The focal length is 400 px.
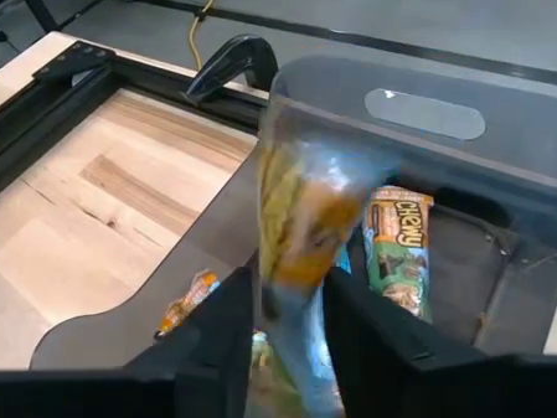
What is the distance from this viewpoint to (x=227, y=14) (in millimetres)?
2136

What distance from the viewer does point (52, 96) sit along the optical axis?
355 millimetres

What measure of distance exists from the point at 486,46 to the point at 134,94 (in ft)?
5.475

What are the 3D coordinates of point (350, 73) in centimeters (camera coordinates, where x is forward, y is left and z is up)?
(20.4, -3.5, 6.7)

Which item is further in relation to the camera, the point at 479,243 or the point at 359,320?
the point at 479,243

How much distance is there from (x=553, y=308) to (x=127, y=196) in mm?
258

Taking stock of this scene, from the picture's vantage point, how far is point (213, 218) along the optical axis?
0.207m

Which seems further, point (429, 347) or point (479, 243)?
point (479, 243)

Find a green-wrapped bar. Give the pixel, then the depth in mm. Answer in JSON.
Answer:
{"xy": [400, 257], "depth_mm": 194}

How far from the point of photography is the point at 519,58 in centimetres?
155.6

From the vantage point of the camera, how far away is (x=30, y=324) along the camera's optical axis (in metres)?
0.232

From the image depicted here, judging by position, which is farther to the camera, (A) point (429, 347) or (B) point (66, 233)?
(B) point (66, 233)

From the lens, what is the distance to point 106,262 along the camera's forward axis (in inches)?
9.86

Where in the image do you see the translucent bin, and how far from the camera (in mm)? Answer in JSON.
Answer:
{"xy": [540, 137], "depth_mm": 173}

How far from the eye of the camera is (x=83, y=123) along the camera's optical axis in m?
0.344

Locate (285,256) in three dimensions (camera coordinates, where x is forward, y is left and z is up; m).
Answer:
(0.113, -0.002, -0.013)

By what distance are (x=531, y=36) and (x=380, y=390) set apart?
194.9 centimetres

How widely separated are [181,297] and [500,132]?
15.8 cm

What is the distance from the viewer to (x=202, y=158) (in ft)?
0.958
